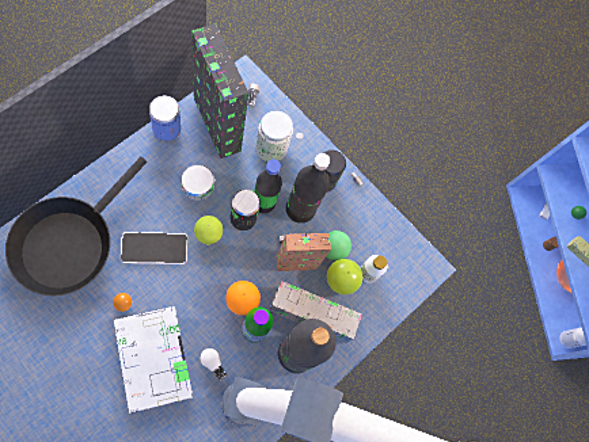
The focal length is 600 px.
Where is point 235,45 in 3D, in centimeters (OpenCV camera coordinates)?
(-26.3, -78.2, 263.4)

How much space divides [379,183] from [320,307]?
1.234 metres

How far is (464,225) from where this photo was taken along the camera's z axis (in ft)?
8.233

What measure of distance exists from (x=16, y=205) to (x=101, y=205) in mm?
517

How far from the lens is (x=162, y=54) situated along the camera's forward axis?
1.687m

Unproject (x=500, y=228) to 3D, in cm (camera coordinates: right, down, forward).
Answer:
(83.3, 2.9, 252.7)

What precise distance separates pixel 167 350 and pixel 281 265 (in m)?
0.323

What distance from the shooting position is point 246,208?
53.79 inches

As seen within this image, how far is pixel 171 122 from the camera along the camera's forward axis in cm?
143.5

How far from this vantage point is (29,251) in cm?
138.0

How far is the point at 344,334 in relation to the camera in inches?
53.42

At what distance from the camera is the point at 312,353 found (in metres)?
1.144

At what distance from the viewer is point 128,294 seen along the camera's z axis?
136.0 cm

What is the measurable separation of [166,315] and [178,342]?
6.8cm

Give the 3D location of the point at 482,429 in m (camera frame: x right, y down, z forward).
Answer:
(0.676, 0.753, 2.262)

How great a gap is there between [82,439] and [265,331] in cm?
46.3

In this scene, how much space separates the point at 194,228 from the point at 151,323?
0.795 ft

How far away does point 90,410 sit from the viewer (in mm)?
1297
